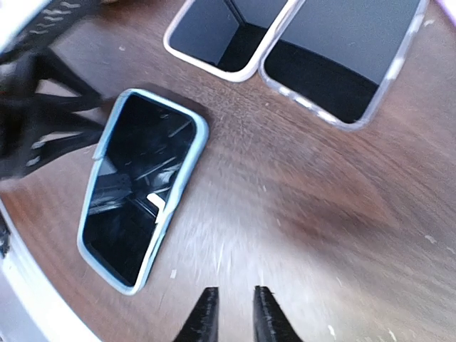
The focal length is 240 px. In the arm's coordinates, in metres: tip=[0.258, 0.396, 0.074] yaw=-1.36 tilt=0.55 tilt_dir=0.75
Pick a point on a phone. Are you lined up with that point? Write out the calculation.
Phone: pixel (152, 140)
Going straight down, the gripper lands at: (262, 258)
Offset right in the picture ≈ -0.070 m
Offset up in the picture ≈ 0.078 m
Picture right, in the arm's axes = (cos(yaw), sin(yaw)) = (cos(-1.36), sin(-1.36)) = (0.209, -0.978)
Picture up, in the arm's axes = (-sin(yaw), cos(yaw)) = (0.978, 0.209)
Move = offset right × picture right + offset up × picture up = -0.070 × (0.209, -0.978) + 0.078 × (0.978, 0.209) = (0.062, 0.085) m
New position = tip + move = (0.258, 0.396) + (0.062, 0.085) = (0.320, 0.481) m
Length of the move = √(0.062² + 0.085²) = 0.105 m
Lined up (within 0.02 m)? 0.105 ≥ 0.02, so no
